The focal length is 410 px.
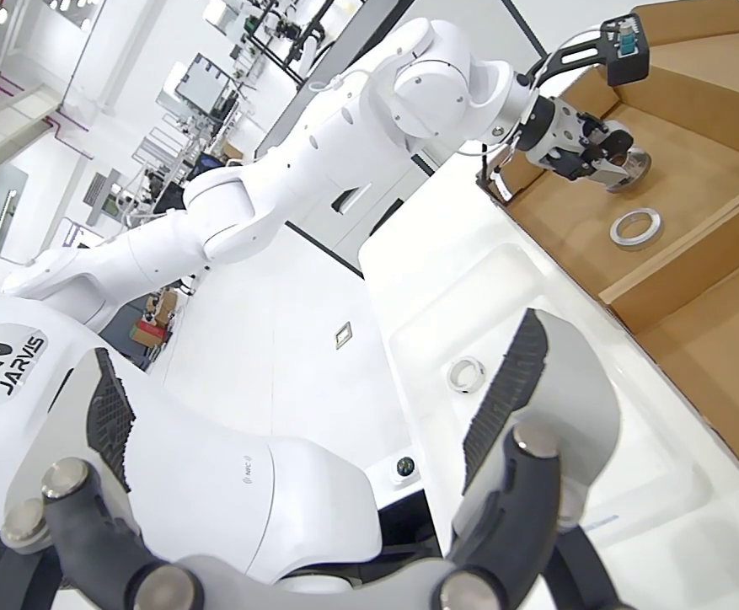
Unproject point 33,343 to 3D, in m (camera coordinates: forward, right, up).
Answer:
(0.347, -0.327, -0.036)

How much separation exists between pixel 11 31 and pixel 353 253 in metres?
6.133

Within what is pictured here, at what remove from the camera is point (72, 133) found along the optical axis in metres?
5.158

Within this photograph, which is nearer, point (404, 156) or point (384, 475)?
point (404, 156)

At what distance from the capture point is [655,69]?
50.8 centimetres

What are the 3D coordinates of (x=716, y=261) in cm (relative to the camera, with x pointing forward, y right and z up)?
(38.5, 31.1, 3.9)

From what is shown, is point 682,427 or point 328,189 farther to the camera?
point 328,189

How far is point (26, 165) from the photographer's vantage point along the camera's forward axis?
16.342 ft

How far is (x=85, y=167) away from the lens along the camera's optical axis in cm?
525.9

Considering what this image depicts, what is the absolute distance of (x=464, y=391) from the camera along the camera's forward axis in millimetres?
535

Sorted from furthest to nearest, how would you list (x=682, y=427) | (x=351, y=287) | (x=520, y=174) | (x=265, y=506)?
(x=351, y=287), (x=520, y=174), (x=265, y=506), (x=682, y=427)

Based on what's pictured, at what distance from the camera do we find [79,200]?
5.328 m

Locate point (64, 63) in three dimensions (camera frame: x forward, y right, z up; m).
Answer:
(4.772, -3.950, 3.144)

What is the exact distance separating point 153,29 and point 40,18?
1.486 m

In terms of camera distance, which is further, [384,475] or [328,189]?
[384,475]

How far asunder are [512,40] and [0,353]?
1.139 metres

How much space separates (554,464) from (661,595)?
14.36 inches

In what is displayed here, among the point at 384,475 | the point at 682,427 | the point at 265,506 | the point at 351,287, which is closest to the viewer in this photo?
the point at 682,427

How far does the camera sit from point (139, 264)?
0.492m

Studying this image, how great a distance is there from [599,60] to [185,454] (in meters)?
0.590

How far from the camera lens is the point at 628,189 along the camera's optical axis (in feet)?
1.718

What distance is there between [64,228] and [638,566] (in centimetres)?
700.3

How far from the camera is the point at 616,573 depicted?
0.339 metres
